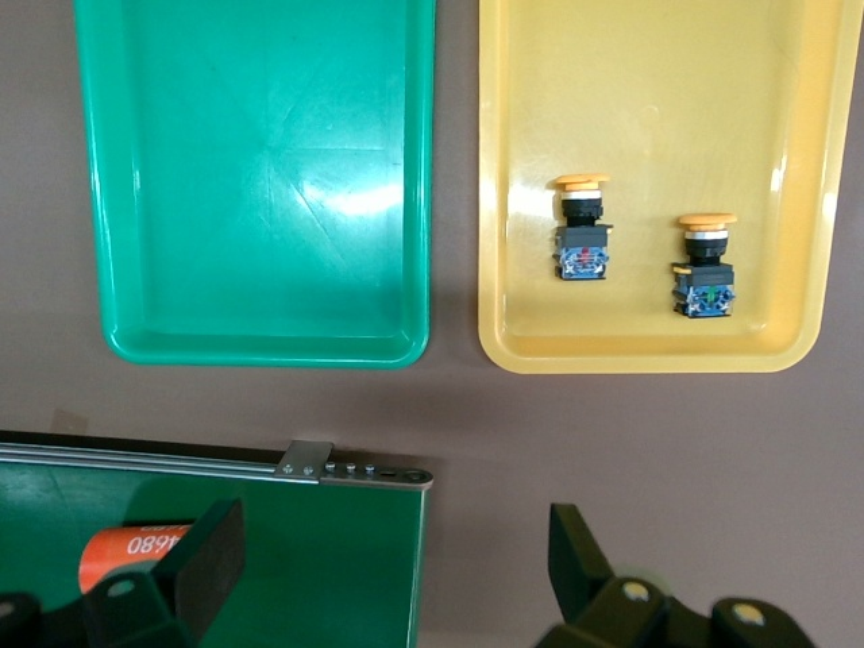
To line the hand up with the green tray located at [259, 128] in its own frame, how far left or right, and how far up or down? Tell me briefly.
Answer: Move the gripper 121 millimetres left and 183 millimetres up.
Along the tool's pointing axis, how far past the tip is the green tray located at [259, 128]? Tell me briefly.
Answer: Approx. 259 millimetres.
